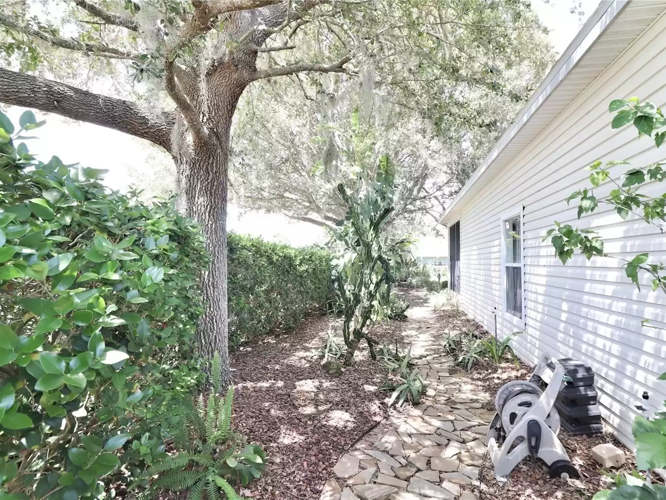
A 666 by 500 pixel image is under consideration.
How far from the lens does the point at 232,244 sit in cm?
533

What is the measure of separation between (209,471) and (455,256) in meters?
11.5

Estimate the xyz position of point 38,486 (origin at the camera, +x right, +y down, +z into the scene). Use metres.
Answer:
(-0.89, 0.72, 1.10)

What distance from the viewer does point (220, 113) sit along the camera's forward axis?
13.5 ft

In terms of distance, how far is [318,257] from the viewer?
9.41 meters

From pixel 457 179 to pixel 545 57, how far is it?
669 centimetres

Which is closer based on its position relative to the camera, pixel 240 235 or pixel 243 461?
pixel 243 461

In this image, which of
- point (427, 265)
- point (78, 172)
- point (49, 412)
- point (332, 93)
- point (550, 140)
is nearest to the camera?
point (49, 412)

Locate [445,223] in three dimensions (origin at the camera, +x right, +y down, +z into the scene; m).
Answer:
(4.41, -1.06, 13.83)

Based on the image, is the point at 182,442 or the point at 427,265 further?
the point at 427,265

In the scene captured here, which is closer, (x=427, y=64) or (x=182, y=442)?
(x=182, y=442)

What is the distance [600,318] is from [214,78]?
4701 mm

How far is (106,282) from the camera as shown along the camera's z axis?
1.30m

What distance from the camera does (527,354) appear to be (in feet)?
16.4

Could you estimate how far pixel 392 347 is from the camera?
6063 mm

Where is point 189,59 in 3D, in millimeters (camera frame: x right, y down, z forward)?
(-1437, -1908, 3588)

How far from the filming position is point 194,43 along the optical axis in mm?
3559

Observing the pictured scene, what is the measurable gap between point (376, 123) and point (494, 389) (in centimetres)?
470

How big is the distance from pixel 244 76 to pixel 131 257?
3.59 metres

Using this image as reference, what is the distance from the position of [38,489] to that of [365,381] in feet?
12.6

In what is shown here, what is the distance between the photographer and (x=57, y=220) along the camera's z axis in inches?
51.0

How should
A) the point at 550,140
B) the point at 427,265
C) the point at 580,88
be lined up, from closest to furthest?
the point at 580,88 → the point at 550,140 → the point at 427,265

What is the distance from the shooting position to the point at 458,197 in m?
8.55
